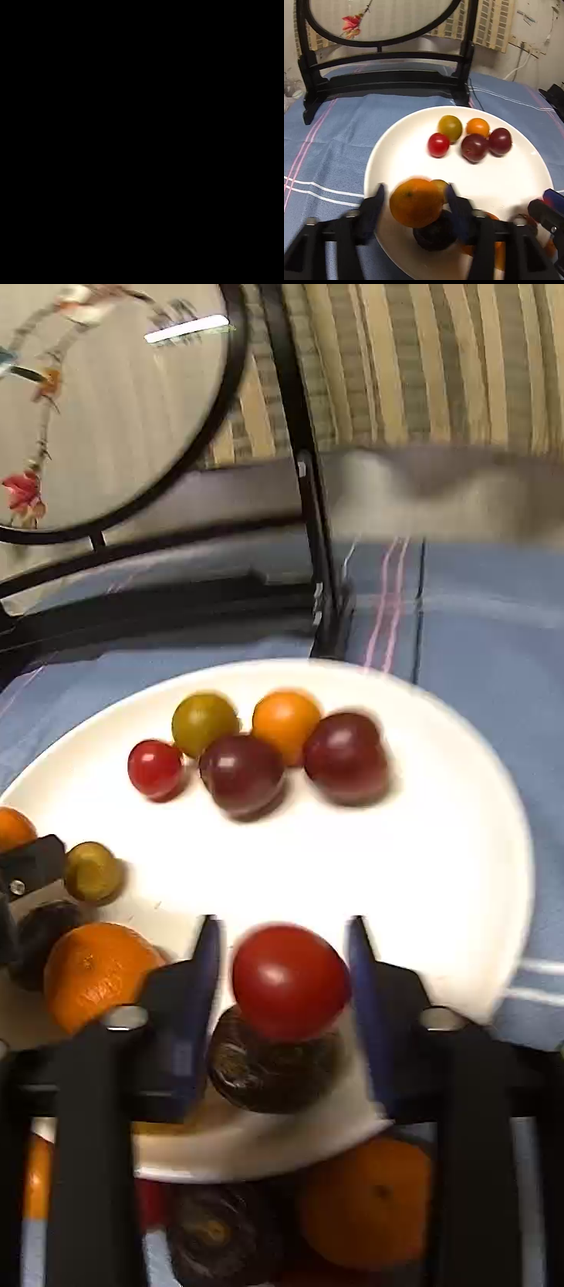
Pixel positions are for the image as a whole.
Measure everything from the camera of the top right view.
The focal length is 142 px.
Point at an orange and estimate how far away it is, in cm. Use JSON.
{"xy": [416, 202], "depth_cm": 8.9}
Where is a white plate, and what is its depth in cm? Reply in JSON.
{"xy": [520, 184], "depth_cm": 16.5}
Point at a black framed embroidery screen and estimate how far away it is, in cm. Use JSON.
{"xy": [380, 76], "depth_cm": 25.7}
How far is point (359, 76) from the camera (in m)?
0.252
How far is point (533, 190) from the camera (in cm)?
15.1
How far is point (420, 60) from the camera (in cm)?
80.0
